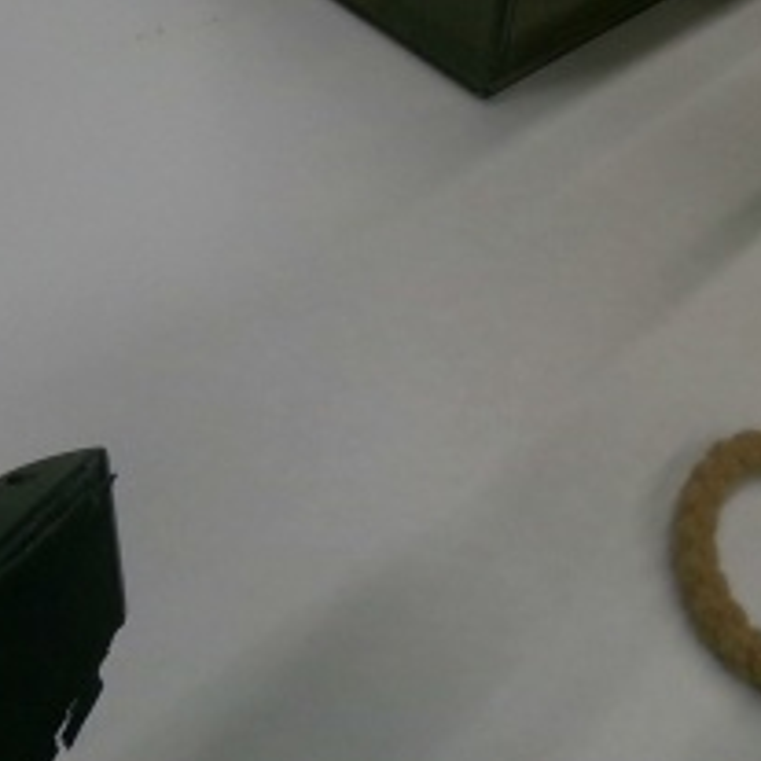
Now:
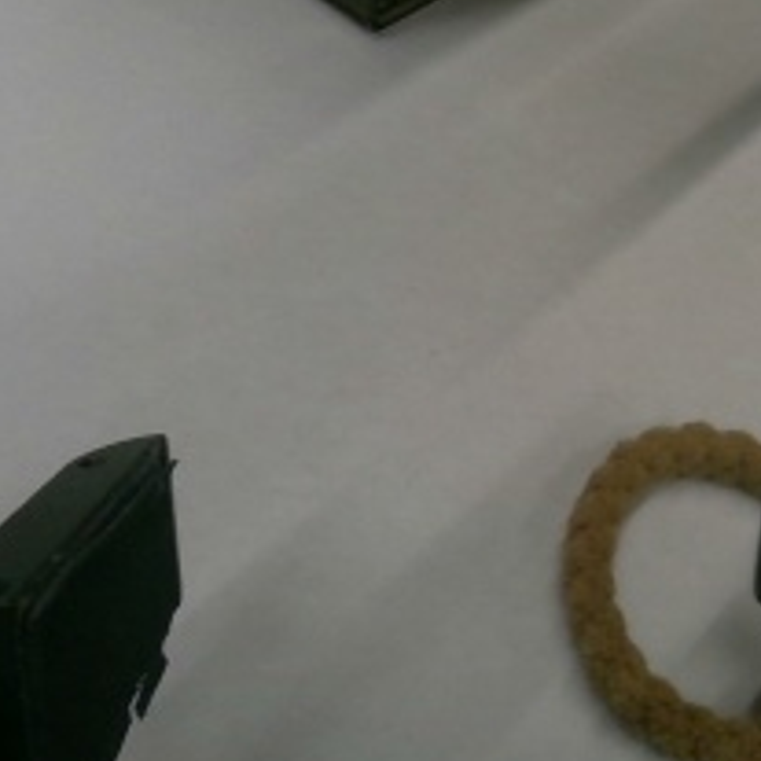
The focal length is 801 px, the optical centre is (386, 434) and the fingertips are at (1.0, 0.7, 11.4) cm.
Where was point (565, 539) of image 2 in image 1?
[674, 519]
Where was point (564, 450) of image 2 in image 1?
[665, 448]
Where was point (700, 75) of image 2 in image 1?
out of view
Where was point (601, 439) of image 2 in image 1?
[698, 439]
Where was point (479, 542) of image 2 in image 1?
[599, 521]
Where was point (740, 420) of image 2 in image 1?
out of view
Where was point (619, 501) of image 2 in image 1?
[719, 488]
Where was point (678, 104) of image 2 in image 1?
[748, 163]
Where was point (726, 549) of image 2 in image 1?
out of view
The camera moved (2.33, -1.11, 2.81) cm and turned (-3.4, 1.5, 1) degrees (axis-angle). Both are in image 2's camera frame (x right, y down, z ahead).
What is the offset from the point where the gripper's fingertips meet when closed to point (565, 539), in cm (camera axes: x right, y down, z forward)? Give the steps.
In image 1: (674, 519)
Lens distortion: small
Without the rotation = (674, 519) rotated by (3.4, -1.5, -1) degrees = (650, 466)
Shift in x = 650 − 565 = 85 px
Pixels from centre = 650 − 386 = 264 px
Depth = (focal length × move right − pixels from centre × move ahead) ÷ shift = (801 × 2.33 − 264 × 2.81) ÷ 85 = (1866.33 − 741.84) ÷ 85 = 1124.49 ÷ 85 = 13.2 cm
Right of the camera = (x − centre x) × depth ÷ focal length = (565 − 386) × 13.2 ÷ 801 = 2.9 cm
Down from the camera = (y − centre y) × depth ÷ focal length = (539 − 434) × 13.2 ÷ 801 = 1.7 cm
Offset = (right, down, depth) − fingertips = (2.9, 1.7, 13.2) − (1.0, 0.7, 11.4) = (1.9, 1.0, 1.8) cm
Would closing now pinch that exact spot? no
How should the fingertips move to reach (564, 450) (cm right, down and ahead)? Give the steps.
In image 1: (665, 448)
Lens distortion: small
Without the rotation = (665, 448) rotated by (3.4, -1.5, -1) degrees = (642, 396)
Shift in x = 642 − 564 = 78 px
Pixels from centre = 642 − 386 = 256 px
Depth = (focal length × move right − pixels from centre × move ahead) ÷ shift = (801 × 2.33 − 256 × 2.81) ÷ 78 = (1866.33 − 719.36) ÷ 78 = 1146.97 ÷ 78 = 14.7 cm
Right of the camera = (x − centre x) × depth ÷ focal length = (564 − 386) × 14.7 ÷ 801 = 3.3 cm
Down from the camera = (y − centre y) × depth ÷ focal length = (450 − 434) × 14.7 ÷ 801 = 0.3 cm
Offset = (right, down, depth) − fingertips = (3.3, 0.3, 14.7) − (1.0, 0.7, 11.4) = (2.3, -0.4, 3.3) cm
Would closing now pinch that exact spot? no
